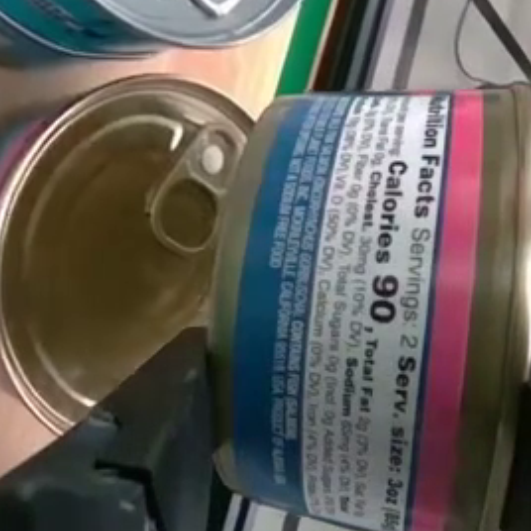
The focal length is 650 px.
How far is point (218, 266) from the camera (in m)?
0.094
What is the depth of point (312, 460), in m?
0.093
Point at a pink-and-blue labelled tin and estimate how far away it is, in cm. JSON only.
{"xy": [381, 314], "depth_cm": 8.6}
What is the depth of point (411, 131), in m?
0.093
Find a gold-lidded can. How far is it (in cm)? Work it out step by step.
Position in the image: (109, 246)
Opposite edges: (46, 427), (146, 76)
Apparent size = √((146 − 46)² + (427 − 76)²) = 365 px
Actual size ≈ 7.8 cm
Depth = focal length × actual size / apparent size = 650 × 7.8 / 365 = 13.9 cm
